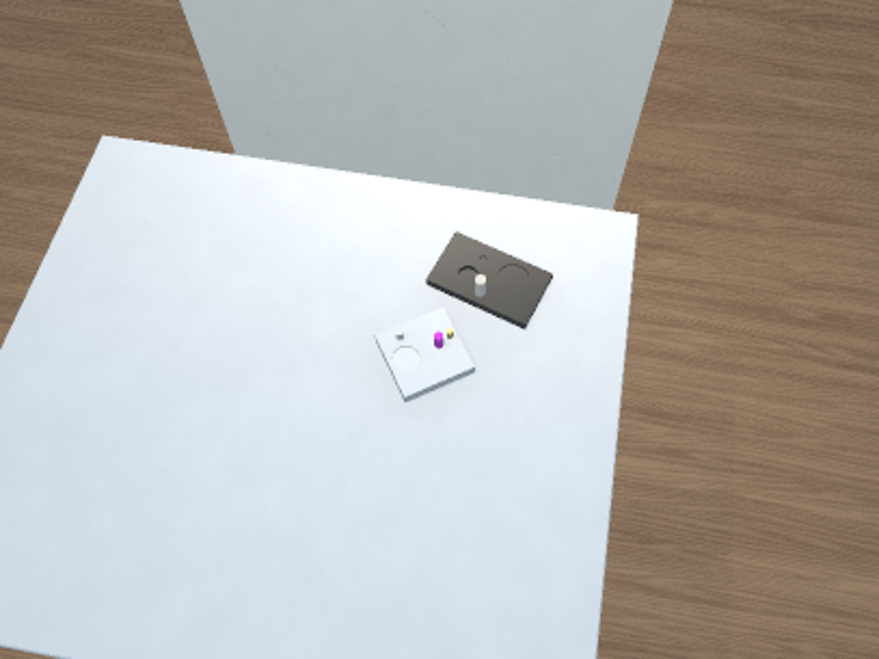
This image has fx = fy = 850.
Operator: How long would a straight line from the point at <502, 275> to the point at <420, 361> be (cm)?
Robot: 17.8
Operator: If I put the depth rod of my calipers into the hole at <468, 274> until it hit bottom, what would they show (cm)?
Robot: 1.0
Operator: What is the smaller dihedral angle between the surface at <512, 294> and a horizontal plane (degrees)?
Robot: 6
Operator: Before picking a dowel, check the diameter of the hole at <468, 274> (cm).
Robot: 3.0
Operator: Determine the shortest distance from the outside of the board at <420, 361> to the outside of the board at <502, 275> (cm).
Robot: 2.9
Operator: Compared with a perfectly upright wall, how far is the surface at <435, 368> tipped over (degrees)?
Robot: 89
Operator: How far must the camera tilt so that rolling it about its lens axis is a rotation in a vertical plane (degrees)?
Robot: 64
